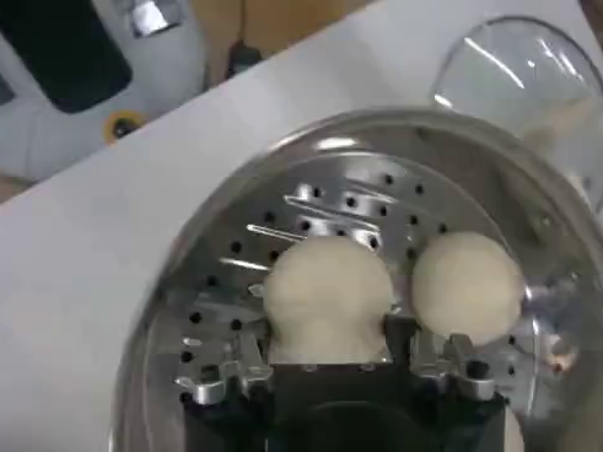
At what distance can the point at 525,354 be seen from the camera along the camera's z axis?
0.287 m

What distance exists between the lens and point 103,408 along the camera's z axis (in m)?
0.351

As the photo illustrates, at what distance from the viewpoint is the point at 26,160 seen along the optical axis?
2.618 ft

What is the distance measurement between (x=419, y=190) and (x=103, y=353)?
30.3cm

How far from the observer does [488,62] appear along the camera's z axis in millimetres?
507

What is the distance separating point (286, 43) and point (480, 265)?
1105 mm

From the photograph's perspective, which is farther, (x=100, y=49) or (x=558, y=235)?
(x=100, y=49)

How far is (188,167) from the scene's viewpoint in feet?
1.287

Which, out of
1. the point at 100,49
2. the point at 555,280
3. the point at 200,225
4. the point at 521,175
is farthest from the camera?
the point at 100,49

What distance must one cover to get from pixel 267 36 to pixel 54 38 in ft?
1.945

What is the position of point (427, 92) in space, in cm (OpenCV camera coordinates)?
(15.3, -16.0, 48.0)

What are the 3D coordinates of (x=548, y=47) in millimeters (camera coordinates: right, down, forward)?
(339, -245, 539)

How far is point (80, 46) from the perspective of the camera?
760 mm

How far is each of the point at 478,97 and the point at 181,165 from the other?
1.205 feet

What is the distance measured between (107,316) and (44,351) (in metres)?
0.056

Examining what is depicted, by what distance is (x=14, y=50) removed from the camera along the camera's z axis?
73.3 centimetres

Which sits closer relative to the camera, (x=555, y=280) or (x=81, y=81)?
(x=555, y=280)

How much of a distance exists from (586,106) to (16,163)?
94.9cm

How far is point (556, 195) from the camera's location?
230 millimetres

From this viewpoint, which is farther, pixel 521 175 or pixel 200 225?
pixel 521 175

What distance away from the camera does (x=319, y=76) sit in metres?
0.443

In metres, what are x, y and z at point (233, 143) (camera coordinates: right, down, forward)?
(-0.068, -0.083, 0.408)

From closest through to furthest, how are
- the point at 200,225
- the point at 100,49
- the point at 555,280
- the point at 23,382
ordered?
the point at 200,225, the point at 555,280, the point at 23,382, the point at 100,49
